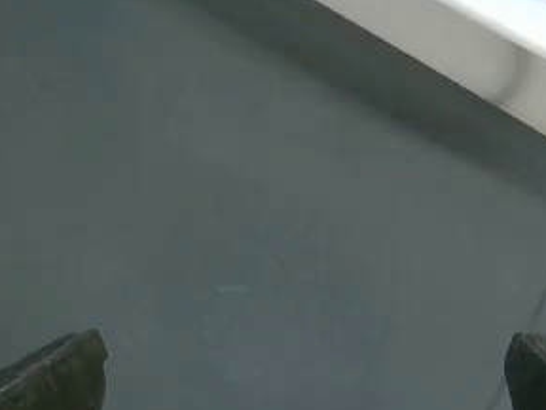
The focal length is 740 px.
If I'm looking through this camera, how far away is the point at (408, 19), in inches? 11.8 inches.
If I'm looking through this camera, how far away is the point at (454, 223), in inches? 12.3 inches.
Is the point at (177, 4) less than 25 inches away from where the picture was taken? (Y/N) Y.
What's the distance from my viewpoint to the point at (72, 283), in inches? 11.6 inches.
